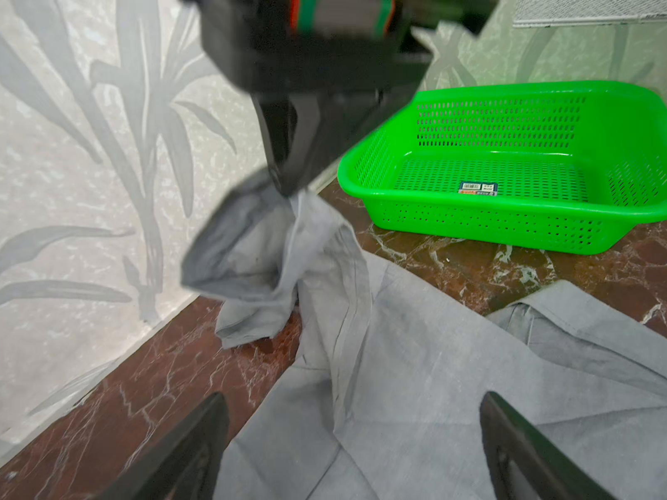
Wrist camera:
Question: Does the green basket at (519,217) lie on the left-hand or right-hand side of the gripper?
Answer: Right

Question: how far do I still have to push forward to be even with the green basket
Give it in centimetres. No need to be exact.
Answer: 23 centimeters

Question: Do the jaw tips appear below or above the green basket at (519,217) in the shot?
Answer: Below

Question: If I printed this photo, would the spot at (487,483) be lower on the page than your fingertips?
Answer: Yes

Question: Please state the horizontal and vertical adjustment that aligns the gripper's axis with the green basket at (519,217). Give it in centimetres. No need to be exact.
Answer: 19 centimeters right; 2 centimeters down

